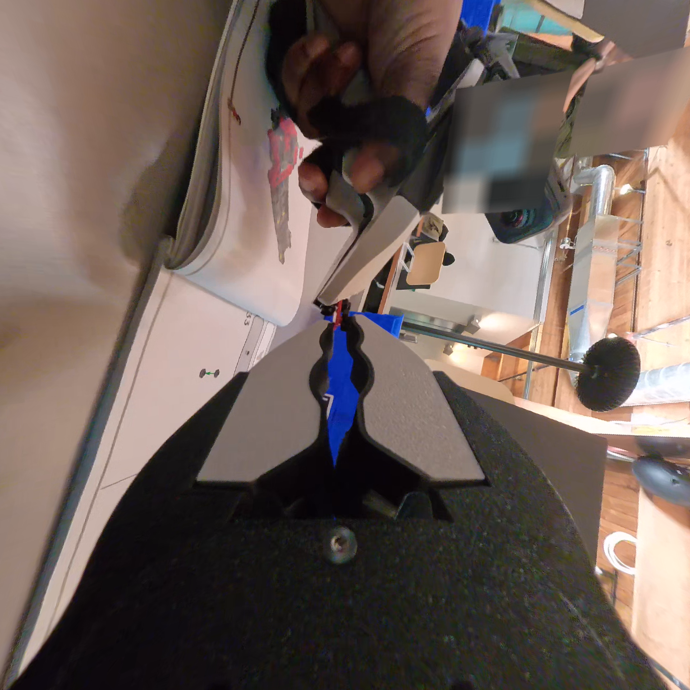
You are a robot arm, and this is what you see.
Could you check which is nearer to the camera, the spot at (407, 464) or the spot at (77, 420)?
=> spot at (407, 464)
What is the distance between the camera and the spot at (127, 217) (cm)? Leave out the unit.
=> 10.1
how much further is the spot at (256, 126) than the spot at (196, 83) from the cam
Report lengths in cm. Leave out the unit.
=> 3.6
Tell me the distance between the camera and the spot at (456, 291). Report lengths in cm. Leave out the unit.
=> 497.4
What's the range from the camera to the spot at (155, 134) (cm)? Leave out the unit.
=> 10.2
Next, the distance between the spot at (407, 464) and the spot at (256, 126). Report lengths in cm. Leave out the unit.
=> 17.3
